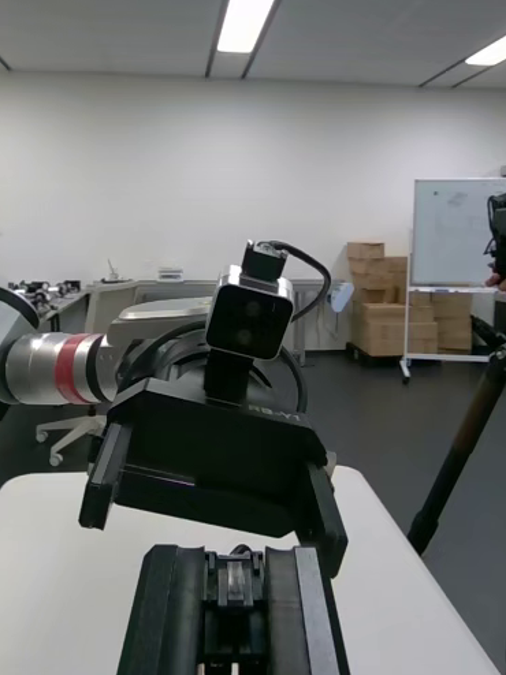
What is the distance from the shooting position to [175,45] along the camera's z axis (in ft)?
13.777

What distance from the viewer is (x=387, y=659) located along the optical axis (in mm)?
654

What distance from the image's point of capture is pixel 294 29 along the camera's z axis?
394.1cm

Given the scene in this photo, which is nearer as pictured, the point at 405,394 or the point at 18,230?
the point at 405,394

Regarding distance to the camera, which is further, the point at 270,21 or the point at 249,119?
the point at 249,119

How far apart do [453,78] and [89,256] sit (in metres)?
3.866

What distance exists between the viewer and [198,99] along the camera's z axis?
4970 millimetres

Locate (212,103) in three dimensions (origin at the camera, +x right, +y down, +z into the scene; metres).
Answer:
(-0.386, -2.243, 4.986)

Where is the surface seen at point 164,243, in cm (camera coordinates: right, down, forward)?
(-83.9, -89.2, 504.9)

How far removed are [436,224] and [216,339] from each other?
4534 millimetres

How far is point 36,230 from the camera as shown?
4.911 metres

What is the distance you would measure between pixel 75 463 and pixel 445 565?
1.906m

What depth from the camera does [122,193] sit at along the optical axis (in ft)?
16.296

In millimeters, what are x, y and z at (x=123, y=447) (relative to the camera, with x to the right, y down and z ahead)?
(-60, 51, 253)

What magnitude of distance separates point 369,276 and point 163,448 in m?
5.028

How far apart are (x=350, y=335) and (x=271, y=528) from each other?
5.210m

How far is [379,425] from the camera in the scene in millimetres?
3566

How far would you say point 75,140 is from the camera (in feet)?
16.010

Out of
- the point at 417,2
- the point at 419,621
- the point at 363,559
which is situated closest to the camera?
the point at 419,621

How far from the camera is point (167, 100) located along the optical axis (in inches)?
194.47

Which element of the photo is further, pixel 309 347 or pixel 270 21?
pixel 309 347

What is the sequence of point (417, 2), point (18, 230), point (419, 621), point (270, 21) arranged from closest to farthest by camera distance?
point (419, 621) → point (417, 2) → point (270, 21) → point (18, 230)

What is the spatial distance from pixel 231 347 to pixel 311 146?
5200mm
